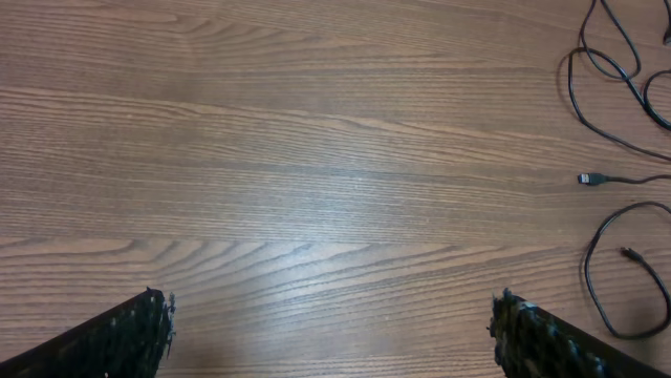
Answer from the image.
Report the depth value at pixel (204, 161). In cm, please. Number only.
38.2
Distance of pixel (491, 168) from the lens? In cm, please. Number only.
46.5
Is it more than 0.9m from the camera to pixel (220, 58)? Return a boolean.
false
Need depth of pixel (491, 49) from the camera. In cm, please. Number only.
52.8
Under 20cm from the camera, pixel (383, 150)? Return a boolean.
false
